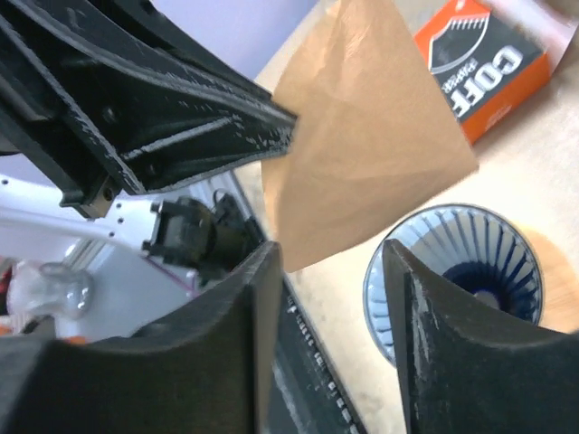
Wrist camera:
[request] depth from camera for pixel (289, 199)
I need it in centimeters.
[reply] It's roughly 18.1 centimeters from the lens.
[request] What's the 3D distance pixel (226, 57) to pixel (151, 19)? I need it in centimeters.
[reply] Approximately 55.3 centimeters.
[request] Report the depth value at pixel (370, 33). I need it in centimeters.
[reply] That's 15.8 centimeters.
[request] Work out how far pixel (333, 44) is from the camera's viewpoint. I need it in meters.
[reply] The camera is 0.162 meters from pixel (333, 44).
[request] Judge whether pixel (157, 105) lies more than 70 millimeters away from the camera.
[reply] Yes.
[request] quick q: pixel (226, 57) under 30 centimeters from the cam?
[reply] No.
